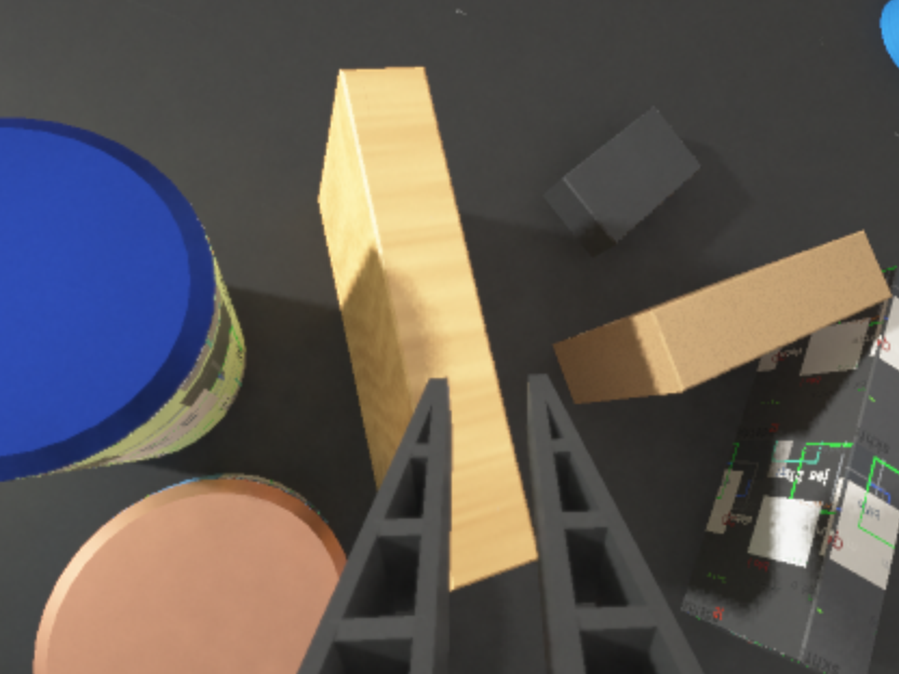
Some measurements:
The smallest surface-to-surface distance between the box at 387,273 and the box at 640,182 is 0.075 m.
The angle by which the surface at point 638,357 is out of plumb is 0°.
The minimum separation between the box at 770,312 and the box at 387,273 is 0.062 m.
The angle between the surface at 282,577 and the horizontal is 0°.
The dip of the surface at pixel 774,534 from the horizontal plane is 90°.
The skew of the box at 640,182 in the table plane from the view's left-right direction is 41°.
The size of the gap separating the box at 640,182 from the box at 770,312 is 0.031 m.
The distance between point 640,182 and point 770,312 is 0.090 m.
